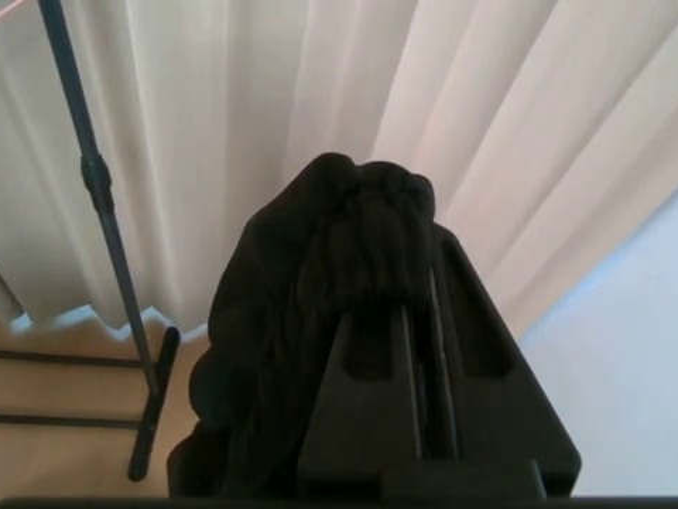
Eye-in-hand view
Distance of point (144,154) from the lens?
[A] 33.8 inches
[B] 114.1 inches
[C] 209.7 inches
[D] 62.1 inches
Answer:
[A]
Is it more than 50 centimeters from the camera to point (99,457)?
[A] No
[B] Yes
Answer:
[B]
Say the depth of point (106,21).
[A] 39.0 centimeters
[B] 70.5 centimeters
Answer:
[B]
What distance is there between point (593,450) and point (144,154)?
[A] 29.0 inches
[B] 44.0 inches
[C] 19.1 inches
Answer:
[B]
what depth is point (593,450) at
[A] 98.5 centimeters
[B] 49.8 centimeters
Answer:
[A]
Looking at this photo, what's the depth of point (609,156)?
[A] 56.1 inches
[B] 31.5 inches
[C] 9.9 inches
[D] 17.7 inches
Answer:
[B]
